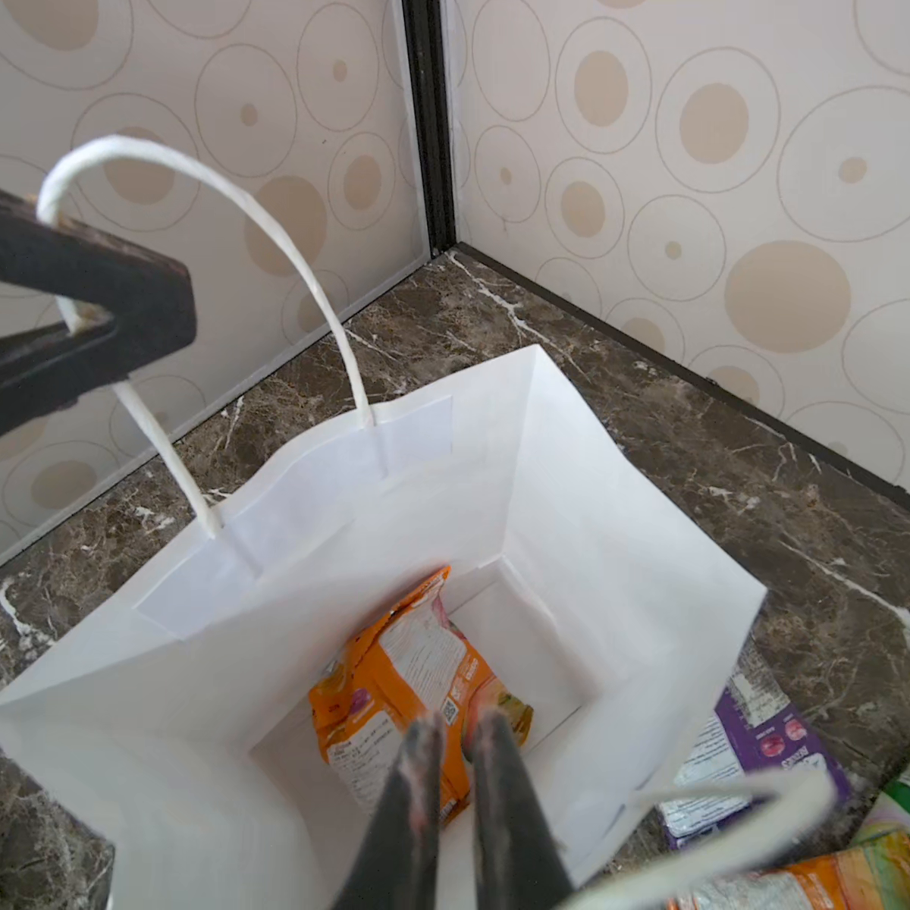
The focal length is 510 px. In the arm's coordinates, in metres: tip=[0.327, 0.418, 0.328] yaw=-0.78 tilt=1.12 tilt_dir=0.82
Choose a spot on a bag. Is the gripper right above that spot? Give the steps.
Bag: pixel (233, 639)
Going straight down, the gripper lands at: (484, 830)
Offset right in the picture: about -0.102 m
Offset up in the picture: about 0.056 m
Picture right, in the arm's axes = (cos(yaw), sin(yaw)) = (cos(-0.78), sin(-0.78)) = (0.711, -0.703)
Picture up, in the arm's axes = (-sin(yaw), cos(yaw)) = (0.703, 0.711)
Move = offset right * picture right + offset up * picture up = -0.102 * (0.711, -0.703) + 0.056 * (0.703, 0.711) = (-0.033, 0.112) m
Target = tip + move = (0.327, 0.418) + (-0.033, 0.112) = (0.294, 0.530) m
Distance to move = sqrt((-0.033)^2 + 0.112^2) = 0.117 m
Lined up (within 0.02 m)? 0.117 >= 0.02, so no
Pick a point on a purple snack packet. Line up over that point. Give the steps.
Purple snack packet: pixel (758, 734)
Going straight down, the gripper lands at: (484, 830)
Offset right in the picture: about 0.183 m
Offset up in the picture: about 0.045 m
Picture right, in the arm's axes = (cos(yaw), sin(yaw)) = (cos(-0.78), sin(-0.78)) = (0.711, -0.703)
Picture up, in the arm's axes = (-sin(yaw), cos(yaw)) = (0.703, 0.711)
Move = offset right * picture right + offset up * picture up = 0.183 * (0.711, -0.703) + 0.045 * (0.703, 0.711) = (0.162, -0.097) m
Target = tip + move = (0.327, 0.418) + (0.162, -0.097) = (0.489, 0.321) m
Distance to move = sqrt(0.162^2 + (-0.097)^2) = 0.189 m
Lined up before moving (within 0.02 m)? 0.189 >= 0.02, so no
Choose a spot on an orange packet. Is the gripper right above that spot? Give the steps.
Orange packet: pixel (409, 668)
Going straight down, the gripper lands at: (484, 830)
Offset right in the picture: about -0.044 m
Offset up in the picture: about 0.080 m
Picture right, in the arm's axes = (cos(yaw), sin(yaw)) = (cos(-0.78), sin(-0.78)) = (0.711, -0.703)
Picture up, in the arm's axes = (-sin(yaw), cos(yaw)) = (0.703, 0.711)
Move = offset right * picture right + offset up * picture up = -0.044 * (0.711, -0.703) + 0.080 * (0.703, 0.711) = (0.025, 0.088) m
Target = tip + move = (0.327, 0.418) + (0.025, 0.088) = (0.352, 0.506) m
Distance to move = sqrt(0.025^2 + 0.088^2) = 0.091 m
Lined up (within 0.02 m)? 0.091 >= 0.02, so no
